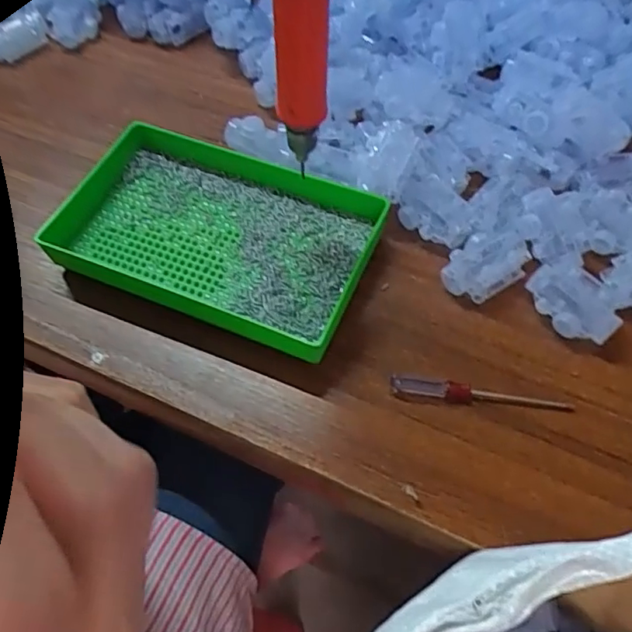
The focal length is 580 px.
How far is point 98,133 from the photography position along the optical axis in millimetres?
553

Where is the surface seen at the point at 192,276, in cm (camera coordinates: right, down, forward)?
(-9.8, -3.1, 45.6)

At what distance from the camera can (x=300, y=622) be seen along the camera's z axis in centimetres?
96.2

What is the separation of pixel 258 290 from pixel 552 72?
0.321 m

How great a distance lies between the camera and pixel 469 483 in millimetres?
386

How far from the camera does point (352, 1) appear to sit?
20.62 inches

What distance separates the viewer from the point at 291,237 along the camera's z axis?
0.473 metres

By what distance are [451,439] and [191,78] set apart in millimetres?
438

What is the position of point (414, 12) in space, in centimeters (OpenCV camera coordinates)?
(9.3, -28.7, 54.9)

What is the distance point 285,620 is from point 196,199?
28.67 inches

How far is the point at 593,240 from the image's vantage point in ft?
1.519

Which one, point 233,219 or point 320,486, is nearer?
point 320,486

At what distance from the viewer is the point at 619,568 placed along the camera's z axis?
0.779ft

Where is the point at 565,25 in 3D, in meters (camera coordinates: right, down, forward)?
(0.221, -0.258, 0.514)

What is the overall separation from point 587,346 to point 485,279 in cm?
8.9

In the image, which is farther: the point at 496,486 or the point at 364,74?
the point at 364,74

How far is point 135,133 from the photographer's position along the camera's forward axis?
0.505 meters

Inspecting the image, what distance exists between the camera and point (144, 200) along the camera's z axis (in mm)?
493

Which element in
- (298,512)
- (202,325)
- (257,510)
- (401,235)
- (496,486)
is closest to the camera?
(496,486)

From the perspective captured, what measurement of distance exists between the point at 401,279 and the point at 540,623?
0.837 ft

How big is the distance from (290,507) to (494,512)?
523mm

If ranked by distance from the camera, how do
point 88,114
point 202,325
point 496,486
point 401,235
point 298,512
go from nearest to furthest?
point 496,486, point 202,325, point 401,235, point 88,114, point 298,512
